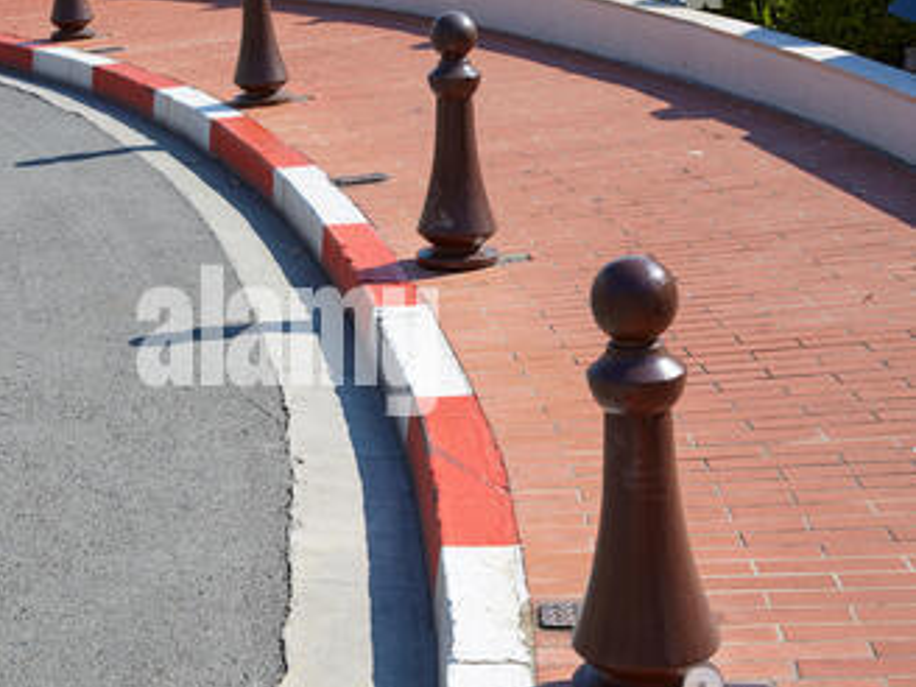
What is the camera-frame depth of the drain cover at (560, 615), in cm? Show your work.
Opposite edges: (535, 614), (579, 614)
True size across the line of sight: about 10.2 cm
Apparent size = 579 - 535 = 44 px
Focal length: about 1690 px
Depth = focal length * true size / apparent size = 1690 * 10.2 / 44 = 391.8 cm
